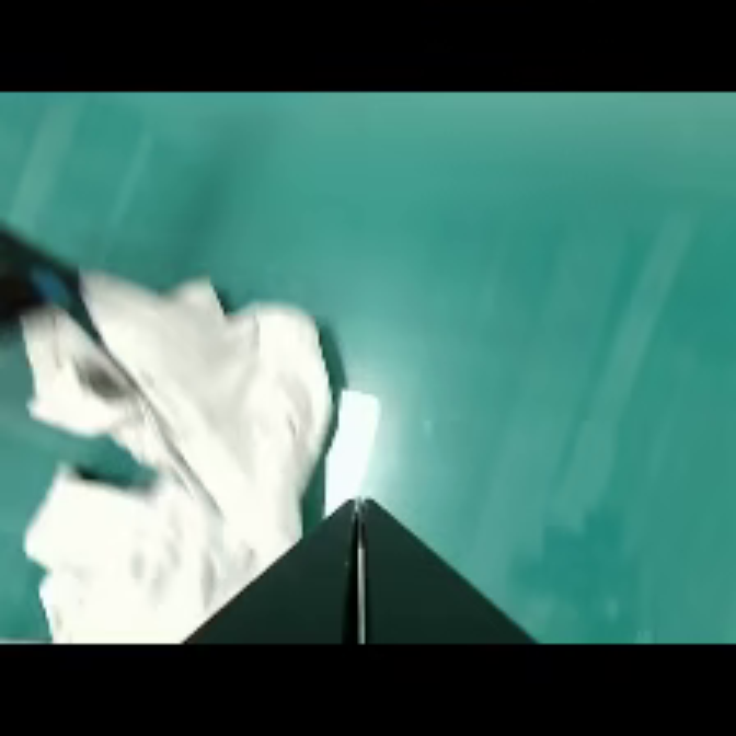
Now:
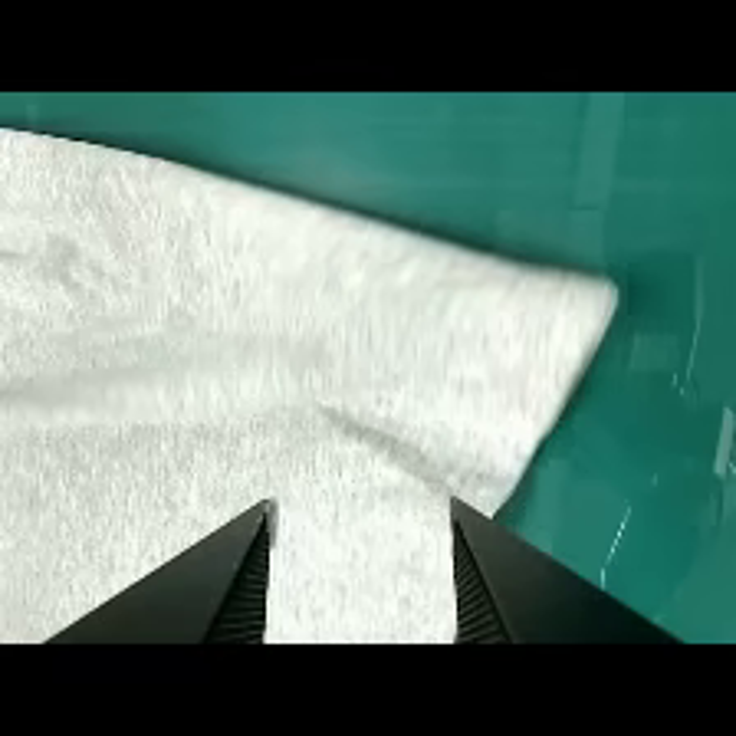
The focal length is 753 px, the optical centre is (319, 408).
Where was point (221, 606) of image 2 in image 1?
on the gripper
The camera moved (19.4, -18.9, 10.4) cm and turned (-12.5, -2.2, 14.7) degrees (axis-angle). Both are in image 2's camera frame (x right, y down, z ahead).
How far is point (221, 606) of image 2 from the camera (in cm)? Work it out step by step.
Same point in image 1: it moves with the camera, so can't triangulate
Estimated depth ≈ 12.3 cm
